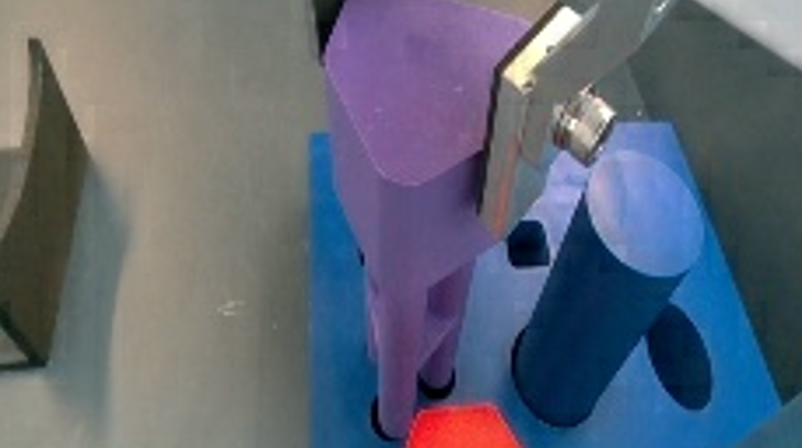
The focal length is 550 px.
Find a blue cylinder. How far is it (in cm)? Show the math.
Pixel: (635, 232)
Edge pixels: (553, 270), (652, 313)
Size in the image = √((652 − 553)² + (313 − 270)²) = 108 px
Physical size ≈ 3.7 cm
Depth = focal length × physical size / size in the image = 550 × 3.7 / 108 = 18.8 cm
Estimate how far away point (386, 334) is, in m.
0.178
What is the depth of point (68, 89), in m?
0.395
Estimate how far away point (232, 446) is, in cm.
29.0
